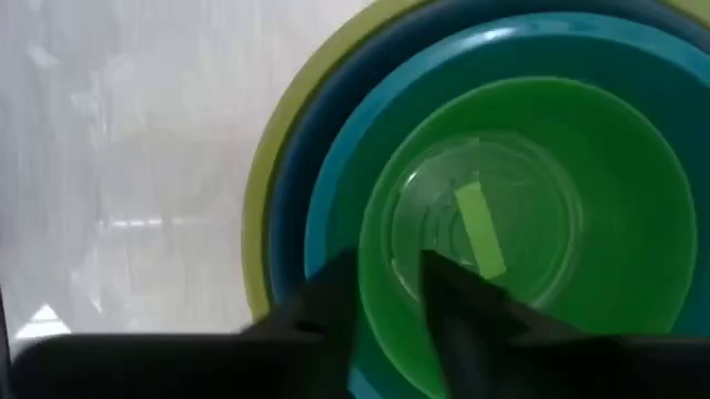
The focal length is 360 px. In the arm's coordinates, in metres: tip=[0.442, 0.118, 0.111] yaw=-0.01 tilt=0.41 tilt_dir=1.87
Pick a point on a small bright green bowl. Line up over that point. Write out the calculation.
Small bright green bowl: at (534, 186)
Going straight down, the gripper lands at: (395, 239)
Offset right in the picture ≈ 0.058 m
Offset up in the picture ≈ 0.026 m
Picture right, in the arm's axes = (cos(yaw), sin(yaw)) = (cos(-0.01), sin(-0.01)) = (1.000, -0.010)
Picture up, in the arm's axes = (-sin(yaw), cos(yaw)) = (0.010, 1.000)
Move = offset right × picture right + offset up × picture up = 0.058 × (1.000, -0.010) + 0.026 × (0.010, 1.000) = (0.058, 0.025) m
New position = tip + move = (0.442, 0.118) + (0.058, 0.025) = (0.500, 0.143) m
Distance to move = √(0.058² + 0.025²) = 0.063 m
Lined up already (within 0.02 m)? 0.063 ≥ 0.02, so no
